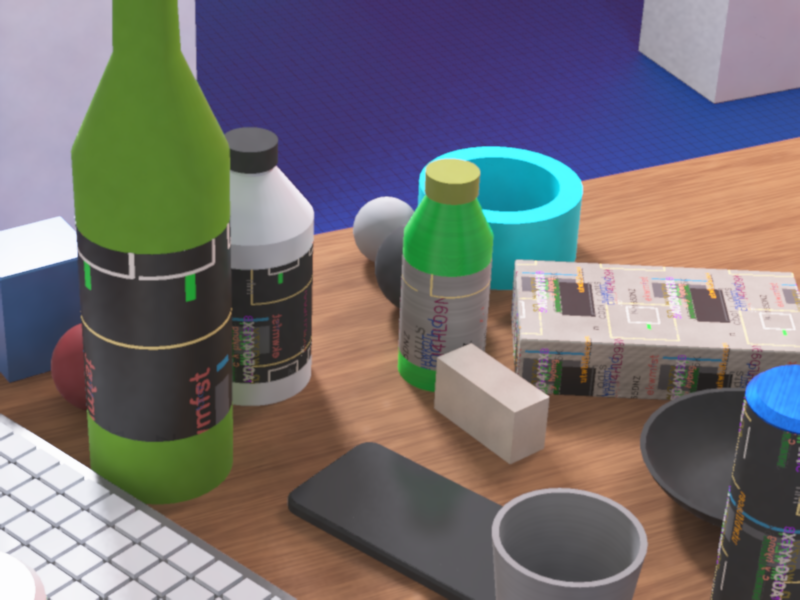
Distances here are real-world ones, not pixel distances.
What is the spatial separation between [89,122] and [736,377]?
40.2 centimetres

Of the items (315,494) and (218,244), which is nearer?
(218,244)

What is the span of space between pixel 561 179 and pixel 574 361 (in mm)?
179

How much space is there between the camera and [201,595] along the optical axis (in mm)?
838

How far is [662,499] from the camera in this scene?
943 millimetres

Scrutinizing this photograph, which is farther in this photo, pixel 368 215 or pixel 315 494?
pixel 368 215

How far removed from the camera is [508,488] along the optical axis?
946 mm

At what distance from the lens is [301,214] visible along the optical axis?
0.965 m

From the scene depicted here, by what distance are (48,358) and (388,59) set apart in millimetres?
1946

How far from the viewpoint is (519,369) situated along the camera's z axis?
3.324 ft

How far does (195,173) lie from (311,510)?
0.191 metres

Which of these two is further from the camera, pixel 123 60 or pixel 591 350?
pixel 591 350

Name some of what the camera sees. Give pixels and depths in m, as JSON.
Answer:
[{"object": "block", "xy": [491, 403], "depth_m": 0.960}, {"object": "phone", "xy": [405, 519], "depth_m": 0.906}]

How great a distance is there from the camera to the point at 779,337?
1.015m

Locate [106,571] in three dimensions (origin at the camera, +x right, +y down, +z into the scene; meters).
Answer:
(-0.140, 0.130, 0.850)

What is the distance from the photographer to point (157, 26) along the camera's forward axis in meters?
0.809

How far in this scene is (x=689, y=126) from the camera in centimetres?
273.5

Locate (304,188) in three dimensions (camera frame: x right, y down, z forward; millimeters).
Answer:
(-135, -158, 2512)
